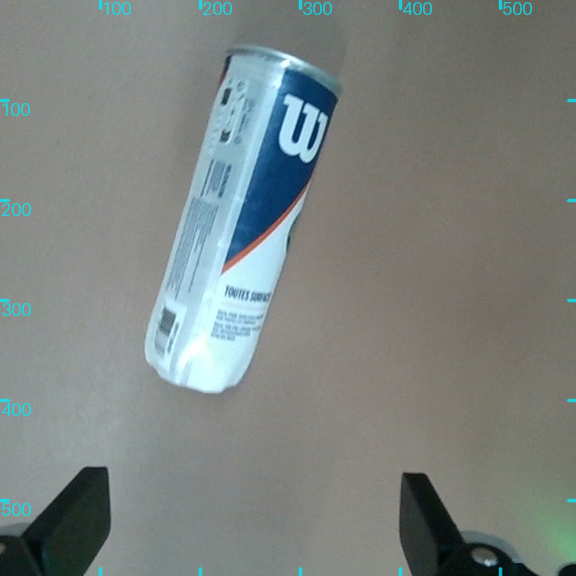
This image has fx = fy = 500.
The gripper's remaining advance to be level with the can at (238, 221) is 14.3 centimetres.
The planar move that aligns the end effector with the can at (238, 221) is 1.9 centimetres to the left and 10.4 centimetres up.
